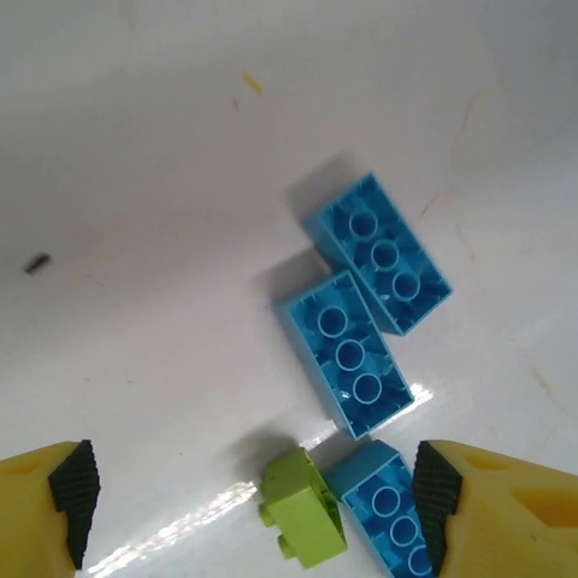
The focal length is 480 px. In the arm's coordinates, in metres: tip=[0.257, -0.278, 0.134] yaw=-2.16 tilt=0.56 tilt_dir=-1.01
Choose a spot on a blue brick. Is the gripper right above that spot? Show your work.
Blue brick: at (371, 482)
Going straight down, the gripper lands at: (188, 385)
Offset right in the picture ≈ 0.077 m
Offset up in the picture ≈ -0.043 m
Picture right, in the arm's axes = (cos(yaw), sin(yaw)) = (cos(-2.16), sin(-2.16)) = (-0.556, -0.831)
Picture up, in the arm's axes = (-sin(yaw), cos(yaw)) = (0.831, -0.556)
Move = offset right × picture right + offset up × picture up = 0.077 × (-0.556, -0.831) + (-0.043) × (0.831, -0.556) = (-0.079, -0.040) m
Target = tip + move = (0.257, -0.278) + (-0.079, -0.040) = (0.178, -0.318) m
Length of the move = √((-0.079)² + (-0.040)²) = 0.089 m
Lined up (within 0.02 m)? 0.089 ≥ 0.02, so no
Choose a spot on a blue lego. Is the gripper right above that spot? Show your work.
Blue lego: at (358, 231)
Going straight down, the gripper lands at: (188, 385)
Offset right in the picture ≈ 0.070 m
Offset up in the picture ≈ 0.064 m
Picture right, in the arm's axes = (cos(yaw), sin(yaw)) = (cos(-2.16), sin(-2.16)) = (-0.556, -0.831)
Picture up, in the arm's axes = (-sin(yaw), cos(yaw)) = (0.831, -0.556)
Move = offset right × picture right + offset up × picture up = 0.070 × (-0.556, -0.831) + 0.064 × (0.831, -0.556) = (0.014, -0.094) m
Target = tip + move = (0.257, -0.278) + (0.014, -0.094) = (0.271, -0.372) m
Length of the move = √(0.014² + (-0.094)²) = 0.095 m
Lined up (within 0.02 m)? 0.095 ≥ 0.02, so no
